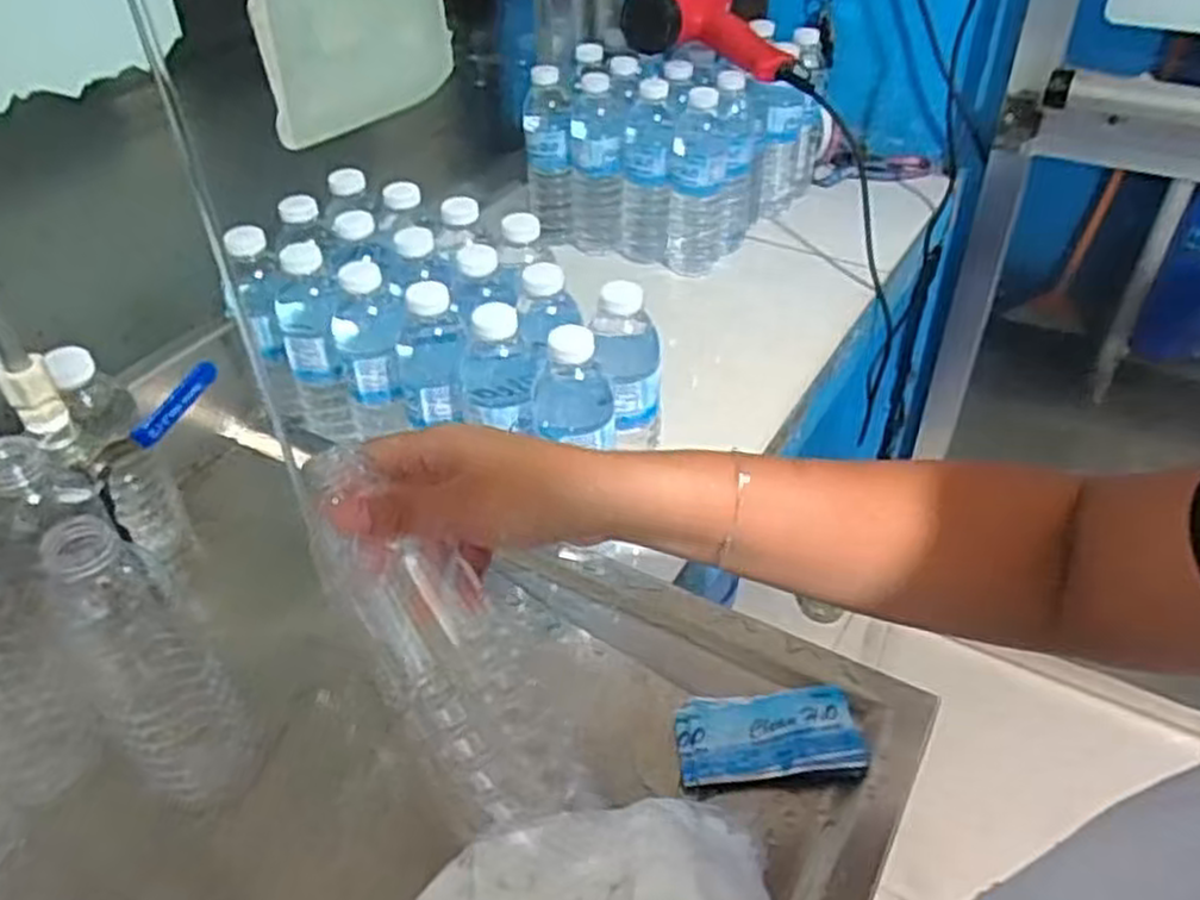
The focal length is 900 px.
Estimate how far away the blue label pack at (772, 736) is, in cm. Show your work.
Endpoints: (676, 745), (862, 729)
Physical size ≈ 11.5 cm
Size in the image = √((862 − 676)² + (745 − 729)²) = 187 px
Distance from the camera = focal length × physical size ÷ size in the image = 900 × 11.5 ÷ 187 = 55.3 cm
